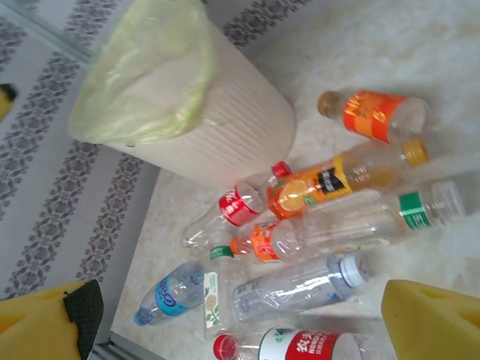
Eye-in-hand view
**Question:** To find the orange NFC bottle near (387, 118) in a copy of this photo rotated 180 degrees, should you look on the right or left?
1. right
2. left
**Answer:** 2

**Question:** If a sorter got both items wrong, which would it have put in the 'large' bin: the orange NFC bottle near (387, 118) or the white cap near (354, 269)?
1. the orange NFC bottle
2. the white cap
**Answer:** 2

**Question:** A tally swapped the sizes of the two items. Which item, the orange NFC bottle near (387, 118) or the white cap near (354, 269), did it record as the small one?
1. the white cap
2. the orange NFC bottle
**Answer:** 2

